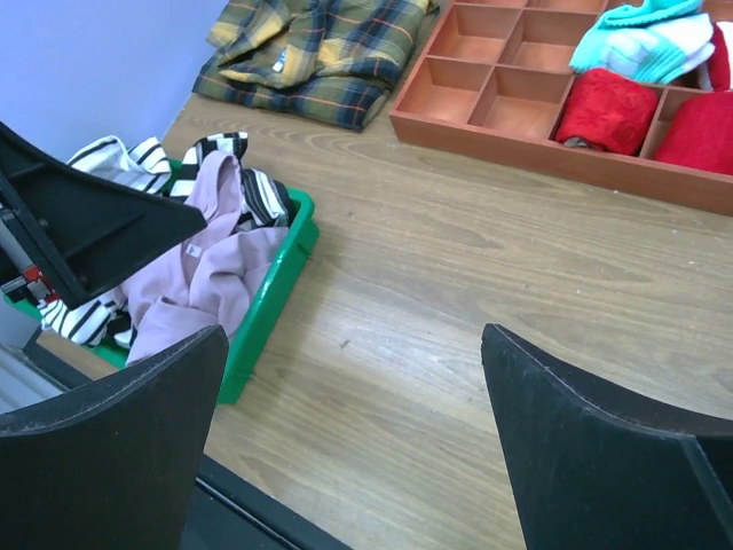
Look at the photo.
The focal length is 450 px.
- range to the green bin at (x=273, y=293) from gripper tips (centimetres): 33
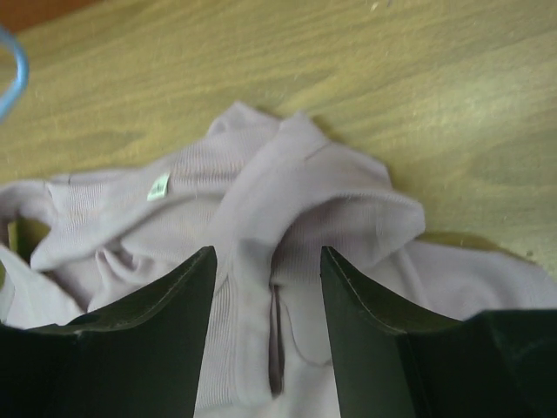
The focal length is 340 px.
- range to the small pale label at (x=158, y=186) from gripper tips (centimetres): 9
